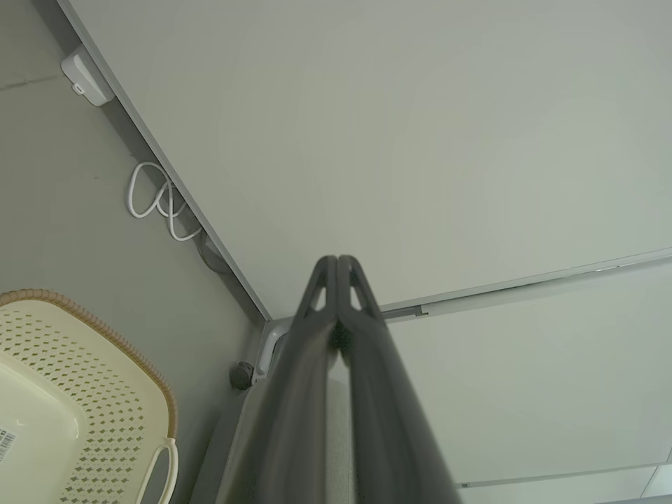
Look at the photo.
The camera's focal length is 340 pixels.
**Question:** Check if the point at x=499, y=91 is closer to camera than the point at x=547, y=192. Answer yes or no.
**Answer:** Yes.

**Question:** What's the distance to the point at x=465, y=77 from the camera position?
**Answer:** 56.5 centimeters from the camera.

**Question:** distance from camera to the point at x=523, y=43?
**Answer:** 52.8 centimeters, roughly.

**Question:** I want the one farther from the camera, the point at x=71, y=120 or the point at x=464, y=326.
**Answer:** The point at x=464, y=326, it's more distant.

